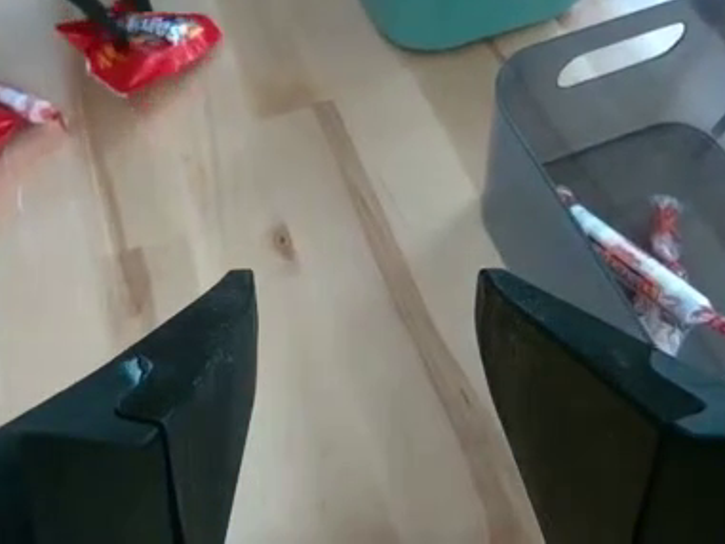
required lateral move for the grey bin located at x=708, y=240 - Right
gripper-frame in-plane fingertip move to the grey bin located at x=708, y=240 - Right 0.157 m, then down 0.055 m
